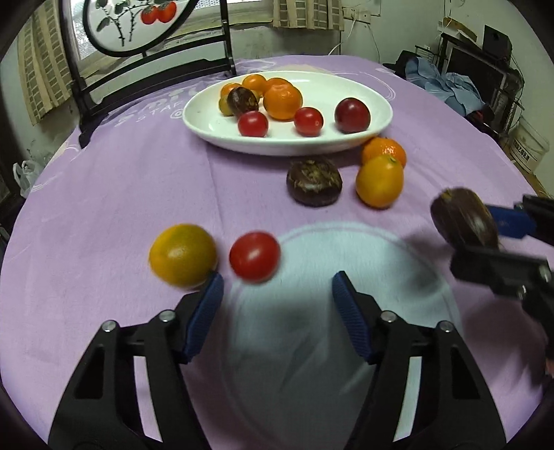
When rendering a z-buffer whose values increase with distance from the camera, which has the larger value, the yellow fruit at [183, 253] or the dark passion fruit at [241, 99]?
the dark passion fruit
Suppose a cable pulls the dark passion fruit at [241, 99] and the yellow fruit at [183, 253] toward the lens at the same speed. Does the yellow fruit at [183, 253] arrive first?
yes
Suppose the yellow fruit at [183, 253] gets nudged to the left in the picture; would it end up more centred?
no
Which of the yellow fruit at [183, 253] or the dark passion fruit at [241, 99] would a wiper moving upward from the image's bottom border reach sooner?
the yellow fruit
Placing a thin print of this photo face down on a lightbox and looking down through the paper, which side would the yellow fruit at [183, 253] appear on: left or right?
right
